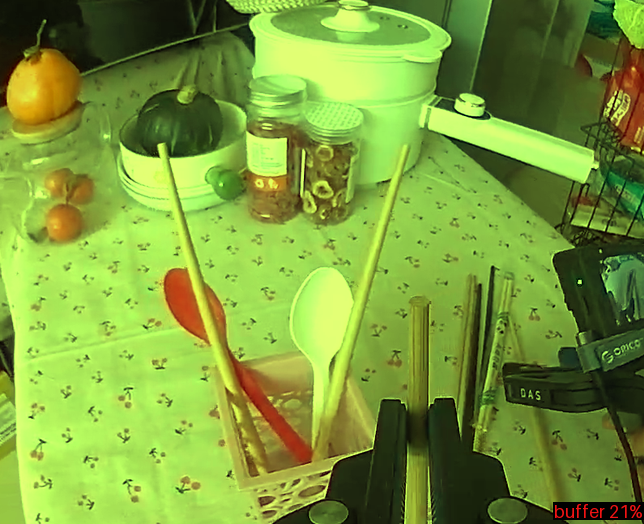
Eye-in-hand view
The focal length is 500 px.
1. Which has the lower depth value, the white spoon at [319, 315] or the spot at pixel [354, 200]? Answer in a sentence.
It looks like the white spoon at [319, 315] is nearer.
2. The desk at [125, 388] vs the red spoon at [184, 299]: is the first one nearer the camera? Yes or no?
No
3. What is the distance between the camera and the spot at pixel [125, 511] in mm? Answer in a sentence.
Its depth is about 291 mm.
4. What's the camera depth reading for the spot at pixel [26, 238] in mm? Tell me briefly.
Roughly 485 mm from the viewpoint.
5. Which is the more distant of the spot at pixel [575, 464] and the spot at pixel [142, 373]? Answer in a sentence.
It's the spot at pixel [142, 373].
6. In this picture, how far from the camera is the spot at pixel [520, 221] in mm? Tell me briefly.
567 mm or so.
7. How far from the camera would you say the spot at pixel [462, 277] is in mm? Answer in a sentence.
It's about 487 mm away.
